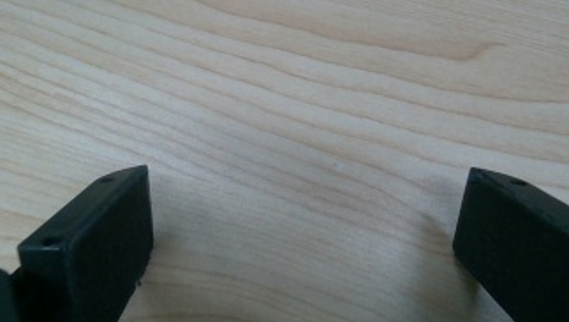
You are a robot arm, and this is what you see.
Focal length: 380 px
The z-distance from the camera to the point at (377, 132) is 0.120 m.
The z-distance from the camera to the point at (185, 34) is 0.138 m.
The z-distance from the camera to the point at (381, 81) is 0.130 m.
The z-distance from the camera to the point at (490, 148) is 0.119 m.
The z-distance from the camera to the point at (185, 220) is 0.104 m.
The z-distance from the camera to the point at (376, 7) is 0.148 m.
